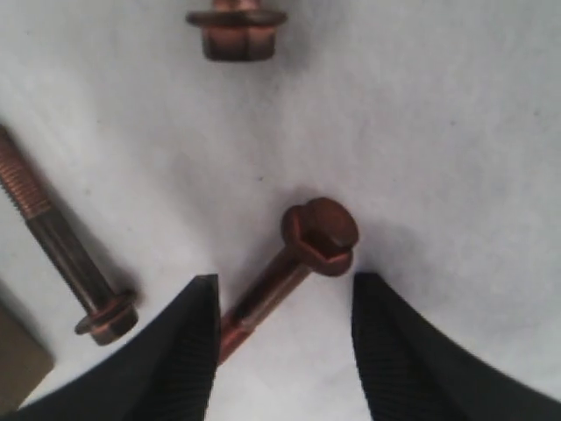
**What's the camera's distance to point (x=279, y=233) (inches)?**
about 4.5 inches

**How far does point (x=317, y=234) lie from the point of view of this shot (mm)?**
about 104 millimeters

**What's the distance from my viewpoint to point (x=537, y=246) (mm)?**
about 99 millimeters

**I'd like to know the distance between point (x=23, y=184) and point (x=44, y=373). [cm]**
about 8.1 centimeters

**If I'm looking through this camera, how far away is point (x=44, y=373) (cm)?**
about 16.3 centimeters

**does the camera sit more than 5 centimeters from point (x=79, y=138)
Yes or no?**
yes

